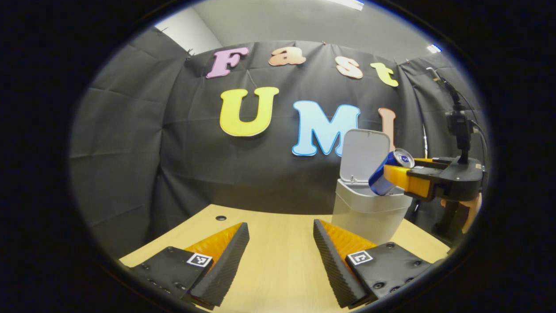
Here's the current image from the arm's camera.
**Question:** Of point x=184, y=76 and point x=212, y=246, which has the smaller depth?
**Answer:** point x=212, y=246

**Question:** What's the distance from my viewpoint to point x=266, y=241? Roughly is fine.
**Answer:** 0.49 m

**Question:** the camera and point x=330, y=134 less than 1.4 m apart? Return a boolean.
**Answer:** true

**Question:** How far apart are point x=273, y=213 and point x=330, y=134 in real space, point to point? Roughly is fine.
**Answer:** 0.61 m

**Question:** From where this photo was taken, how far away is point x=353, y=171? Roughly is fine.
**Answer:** 0.48 m

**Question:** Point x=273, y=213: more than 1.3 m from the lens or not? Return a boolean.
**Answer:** false

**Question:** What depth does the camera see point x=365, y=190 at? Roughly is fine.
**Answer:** 0.46 m

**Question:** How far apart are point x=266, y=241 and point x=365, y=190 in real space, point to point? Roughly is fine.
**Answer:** 0.47 m

